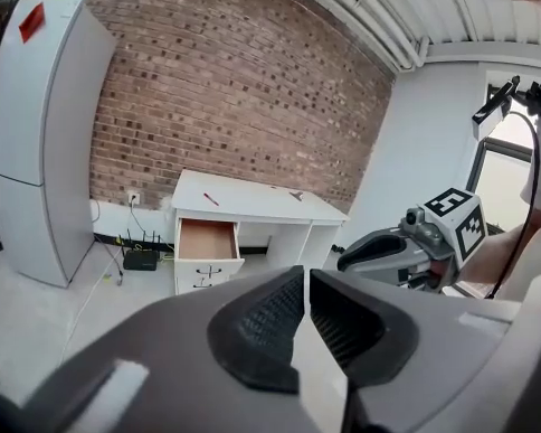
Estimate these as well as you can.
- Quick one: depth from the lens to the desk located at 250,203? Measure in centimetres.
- 106.6 cm
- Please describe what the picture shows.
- The picture shows a room seen past a dark gripper, with a white desk that has an open drawer against a brick wall, a tall white appliance on the left, and another gripper device bearing black-and-white markers on the right.
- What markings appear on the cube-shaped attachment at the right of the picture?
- It bears black-and-white square fiducial marker patterns.
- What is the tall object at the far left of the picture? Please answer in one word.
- Refrigerator
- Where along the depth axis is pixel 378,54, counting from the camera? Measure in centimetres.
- 119.9 cm
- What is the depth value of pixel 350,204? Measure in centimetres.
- 215.9 cm
